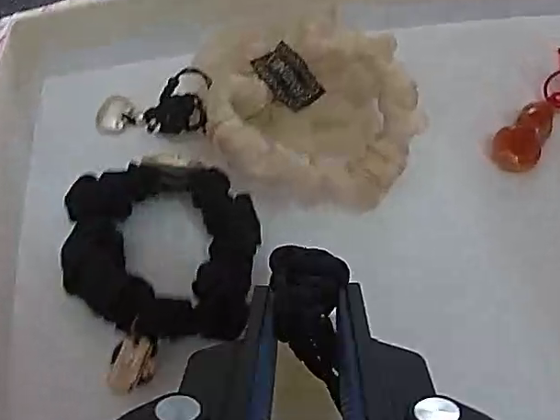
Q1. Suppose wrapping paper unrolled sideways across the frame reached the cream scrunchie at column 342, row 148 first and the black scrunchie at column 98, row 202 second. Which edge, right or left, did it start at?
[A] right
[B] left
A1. A

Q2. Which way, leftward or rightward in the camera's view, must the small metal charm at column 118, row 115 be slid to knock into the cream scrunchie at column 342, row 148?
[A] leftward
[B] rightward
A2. B

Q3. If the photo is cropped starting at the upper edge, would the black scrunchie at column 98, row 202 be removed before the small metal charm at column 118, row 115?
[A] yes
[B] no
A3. B

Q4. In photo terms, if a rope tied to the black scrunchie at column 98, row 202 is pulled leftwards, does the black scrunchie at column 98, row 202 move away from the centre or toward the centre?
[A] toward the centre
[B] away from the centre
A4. B

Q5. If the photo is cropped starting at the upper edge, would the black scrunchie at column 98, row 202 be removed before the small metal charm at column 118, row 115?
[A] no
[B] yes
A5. A

